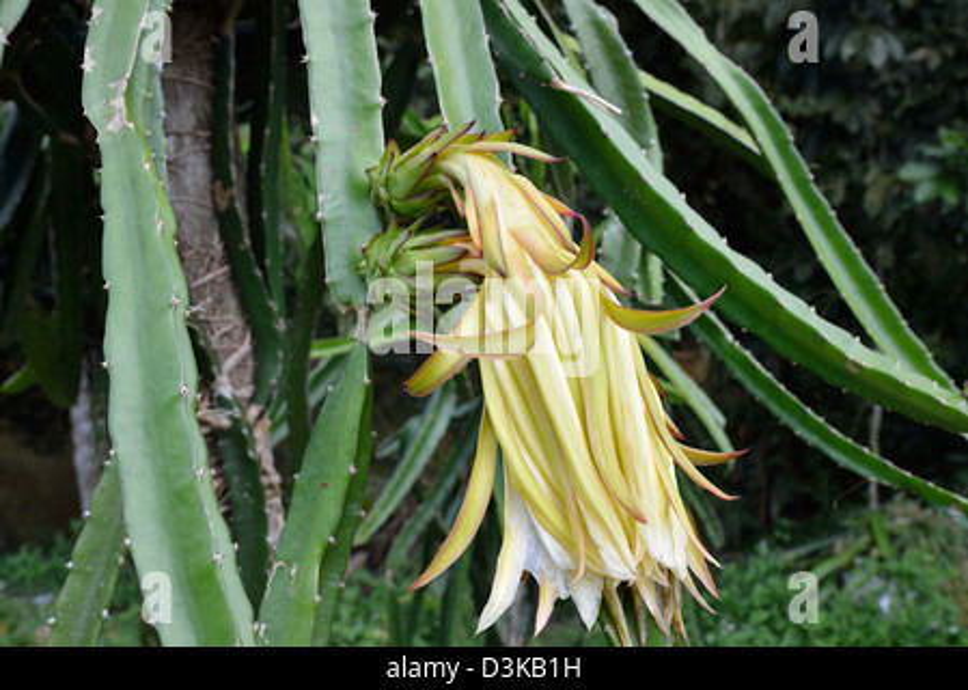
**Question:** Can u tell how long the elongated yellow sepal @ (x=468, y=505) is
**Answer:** 8.0 cm

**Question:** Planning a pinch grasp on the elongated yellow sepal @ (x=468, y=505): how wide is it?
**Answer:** 1.1 cm

